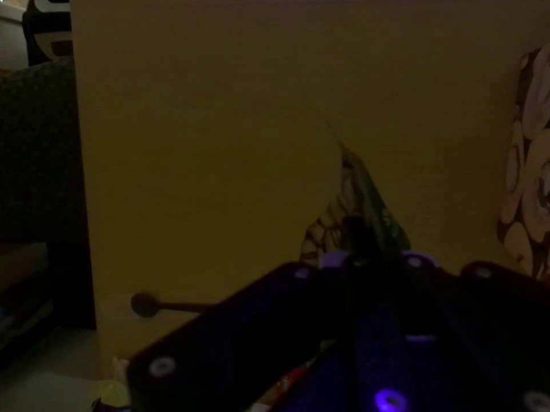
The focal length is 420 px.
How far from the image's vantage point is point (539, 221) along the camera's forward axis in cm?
36.5

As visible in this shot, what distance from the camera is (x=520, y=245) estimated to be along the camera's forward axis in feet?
1.33

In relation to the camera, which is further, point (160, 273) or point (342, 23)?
point (160, 273)

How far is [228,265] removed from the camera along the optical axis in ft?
1.86

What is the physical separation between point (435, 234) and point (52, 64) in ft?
2.75

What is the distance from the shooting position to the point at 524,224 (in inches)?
15.67

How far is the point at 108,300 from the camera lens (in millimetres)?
617

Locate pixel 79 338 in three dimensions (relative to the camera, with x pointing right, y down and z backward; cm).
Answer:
(-62.7, 42.7, -137.5)

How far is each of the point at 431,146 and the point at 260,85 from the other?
21.5 cm

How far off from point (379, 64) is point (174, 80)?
0.25m

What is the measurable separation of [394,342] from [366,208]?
78 millimetres

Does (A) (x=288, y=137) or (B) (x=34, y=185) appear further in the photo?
(B) (x=34, y=185)

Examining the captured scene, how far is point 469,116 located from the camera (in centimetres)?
46.7

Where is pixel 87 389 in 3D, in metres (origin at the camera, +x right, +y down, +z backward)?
(-0.522, 0.514, -1.192)

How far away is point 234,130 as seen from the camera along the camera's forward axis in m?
0.53

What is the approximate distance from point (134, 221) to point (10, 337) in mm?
870

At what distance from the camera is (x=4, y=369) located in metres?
1.17

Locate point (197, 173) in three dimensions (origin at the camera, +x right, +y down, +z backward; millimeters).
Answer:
(-100, -43, -551)

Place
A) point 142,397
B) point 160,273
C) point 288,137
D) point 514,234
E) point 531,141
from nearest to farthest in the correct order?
point 142,397 → point 531,141 → point 514,234 → point 288,137 → point 160,273

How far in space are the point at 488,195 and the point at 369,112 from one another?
0.554ft

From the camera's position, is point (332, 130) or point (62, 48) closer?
point (332, 130)

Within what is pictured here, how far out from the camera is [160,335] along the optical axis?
60.8cm

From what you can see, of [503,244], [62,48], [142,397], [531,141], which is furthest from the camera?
[62,48]
